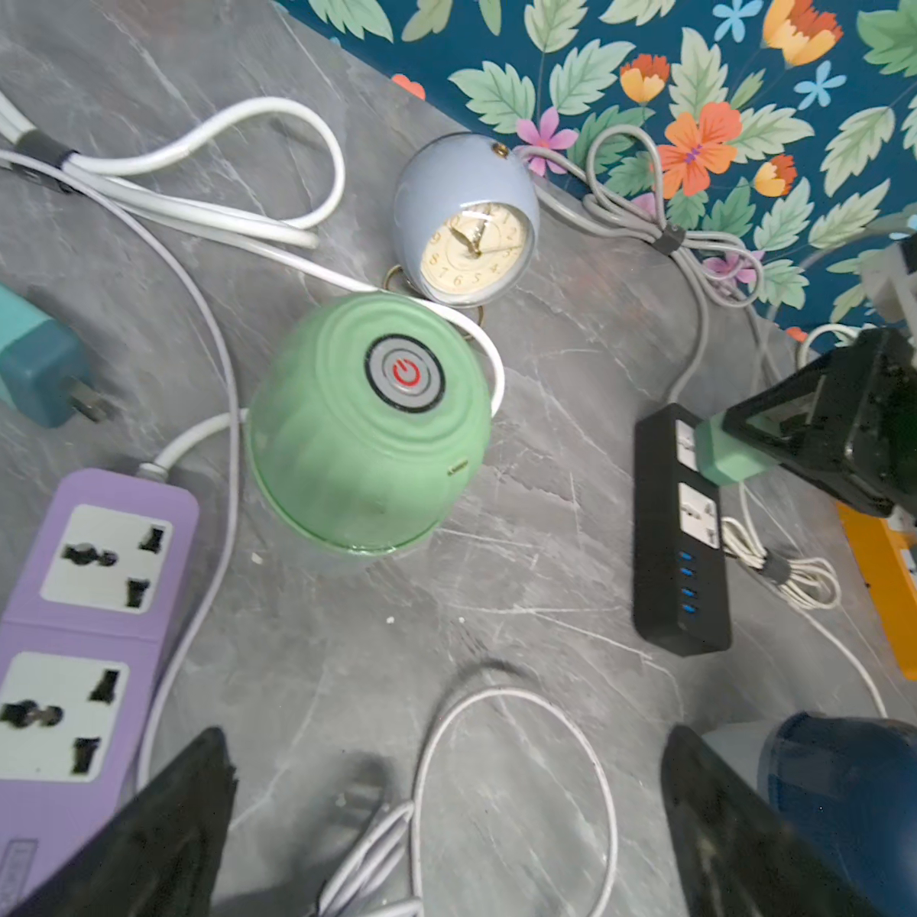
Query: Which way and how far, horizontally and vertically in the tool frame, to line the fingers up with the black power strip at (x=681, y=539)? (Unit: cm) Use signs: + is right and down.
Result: 13.9, 9.5
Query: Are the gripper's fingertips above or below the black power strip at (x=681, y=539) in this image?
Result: below
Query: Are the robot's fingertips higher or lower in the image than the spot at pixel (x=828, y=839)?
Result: higher
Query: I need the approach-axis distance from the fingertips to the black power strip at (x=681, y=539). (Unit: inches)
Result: 7.9
